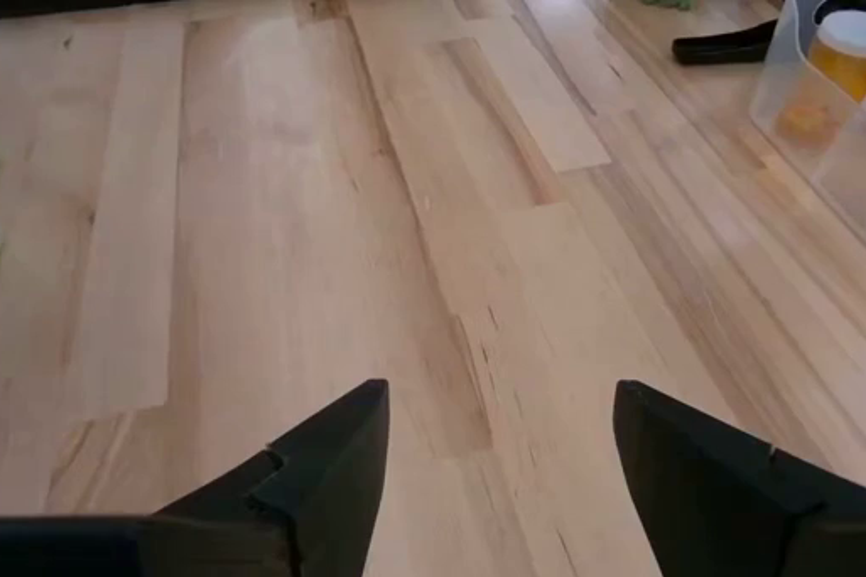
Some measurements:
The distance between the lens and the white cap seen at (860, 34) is 12.4 inches.
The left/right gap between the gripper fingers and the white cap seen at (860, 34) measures 8.7 inches to the right.
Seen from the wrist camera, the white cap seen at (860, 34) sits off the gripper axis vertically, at 3.7 inches up.
